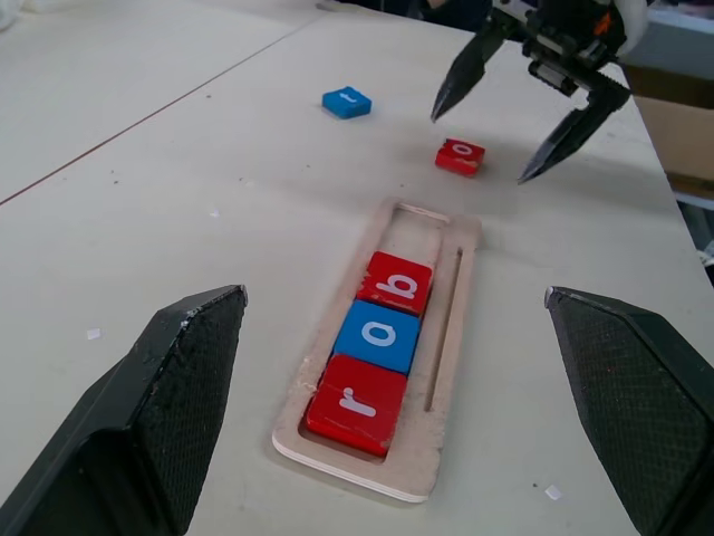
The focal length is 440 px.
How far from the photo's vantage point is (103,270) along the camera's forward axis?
0.192 m

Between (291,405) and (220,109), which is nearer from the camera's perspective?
(291,405)

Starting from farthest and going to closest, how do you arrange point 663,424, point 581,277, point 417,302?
point 581,277
point 417,302
point 663,424

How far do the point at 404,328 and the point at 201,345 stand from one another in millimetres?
124

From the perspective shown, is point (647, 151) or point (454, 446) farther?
point (647, 151)

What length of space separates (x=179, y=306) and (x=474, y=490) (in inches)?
4.84

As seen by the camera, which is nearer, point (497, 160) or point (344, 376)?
point (344, 376)

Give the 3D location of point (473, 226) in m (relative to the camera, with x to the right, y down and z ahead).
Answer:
(0.068, -0.026, 0.256)

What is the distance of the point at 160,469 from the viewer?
0.205 feet

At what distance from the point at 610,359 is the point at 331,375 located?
10.8 centimetres

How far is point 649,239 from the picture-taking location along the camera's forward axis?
282mm

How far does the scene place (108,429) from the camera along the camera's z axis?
5.6cm

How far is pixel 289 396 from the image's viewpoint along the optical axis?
0.533 ft

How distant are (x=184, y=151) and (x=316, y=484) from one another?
0.706 feet

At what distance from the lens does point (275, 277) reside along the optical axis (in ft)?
0.669

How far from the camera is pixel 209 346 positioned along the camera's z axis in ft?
0.262

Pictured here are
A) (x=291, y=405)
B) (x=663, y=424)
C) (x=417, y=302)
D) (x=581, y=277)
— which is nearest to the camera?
(x=663, y=424)

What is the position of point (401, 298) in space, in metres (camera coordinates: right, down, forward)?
(0.021, 0.013, 0.202)

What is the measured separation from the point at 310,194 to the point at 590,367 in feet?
0.649

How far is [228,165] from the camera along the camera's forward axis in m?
0.268

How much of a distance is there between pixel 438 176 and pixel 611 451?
243mm

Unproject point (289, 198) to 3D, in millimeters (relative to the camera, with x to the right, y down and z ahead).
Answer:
(-38, -42, 253)

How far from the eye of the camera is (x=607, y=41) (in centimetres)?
23.9
